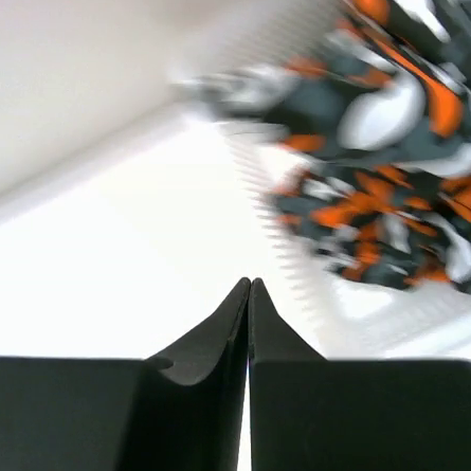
> Is the separation between the cloth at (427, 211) and the tool tip below 56 cm?
yes
